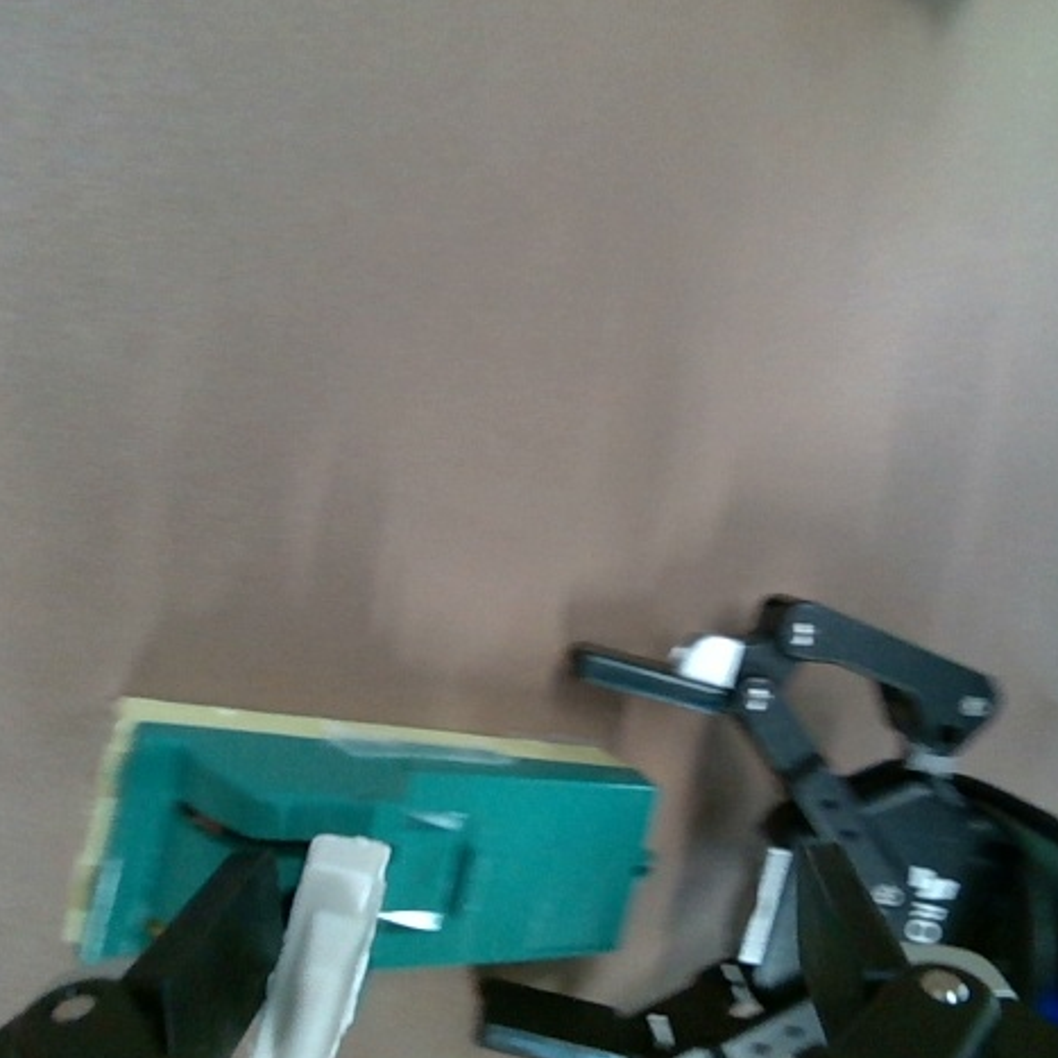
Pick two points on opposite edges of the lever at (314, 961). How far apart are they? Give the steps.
Actual span ≈ 1.3 cm
Edge pixels: (283, 952), (362, 977)
Span in pixels = √((362 - 283)² + (977 - 952)²) = 83 px
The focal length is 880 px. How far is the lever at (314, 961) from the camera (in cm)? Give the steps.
Distance from the camera = focal length × actual span / span in pixels = 880 × 1.3 / 83 = 13.8 cm
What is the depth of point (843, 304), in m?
0.265
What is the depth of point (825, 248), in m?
0.258
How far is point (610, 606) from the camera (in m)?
0.235
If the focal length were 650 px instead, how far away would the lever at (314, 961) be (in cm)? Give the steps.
Distance from the camera = focal length × actual span / span in pixels = 650 × 1.3 / 83 = 10.2 cm
